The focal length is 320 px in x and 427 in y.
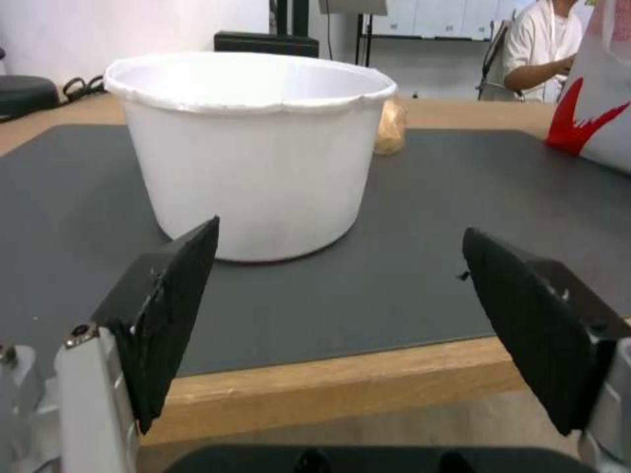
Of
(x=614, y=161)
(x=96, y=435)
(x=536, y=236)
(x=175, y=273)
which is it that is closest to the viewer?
(x=96, y=435)

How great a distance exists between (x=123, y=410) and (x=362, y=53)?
9.320 ft

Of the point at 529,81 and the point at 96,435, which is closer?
the point at 96,435

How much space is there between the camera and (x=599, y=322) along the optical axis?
7.7 cm

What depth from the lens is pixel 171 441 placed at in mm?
164

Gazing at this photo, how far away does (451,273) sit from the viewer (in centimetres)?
24.8

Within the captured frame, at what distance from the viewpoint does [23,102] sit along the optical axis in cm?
49.9

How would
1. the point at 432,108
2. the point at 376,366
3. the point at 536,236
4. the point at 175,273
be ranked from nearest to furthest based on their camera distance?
1. the point at 175,273
2. the point at 376,366
3. the point at 536,236
4. the point at 432,108

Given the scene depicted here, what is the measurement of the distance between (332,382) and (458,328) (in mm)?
91

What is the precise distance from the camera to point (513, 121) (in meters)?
0.665

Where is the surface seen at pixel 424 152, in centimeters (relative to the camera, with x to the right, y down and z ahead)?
(16.1, -9.4, 46.7)

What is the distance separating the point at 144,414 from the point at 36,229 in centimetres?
25.4

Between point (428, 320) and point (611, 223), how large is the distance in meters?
0.274

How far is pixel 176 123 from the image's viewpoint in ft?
0.632

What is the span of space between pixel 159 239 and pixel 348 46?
2.754m

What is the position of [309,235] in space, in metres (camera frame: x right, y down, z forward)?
(-0.004, -0.001, 0.249)

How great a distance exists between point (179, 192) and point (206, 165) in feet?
0.104

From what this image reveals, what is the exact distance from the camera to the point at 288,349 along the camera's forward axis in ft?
0.611

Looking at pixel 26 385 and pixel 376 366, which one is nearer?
pixel 26 385

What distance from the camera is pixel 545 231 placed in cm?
30.9

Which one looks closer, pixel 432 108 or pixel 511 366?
pixel 511 366

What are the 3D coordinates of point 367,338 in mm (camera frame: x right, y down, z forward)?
(32, 47, 196)

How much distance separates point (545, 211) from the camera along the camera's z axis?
0.341 meters
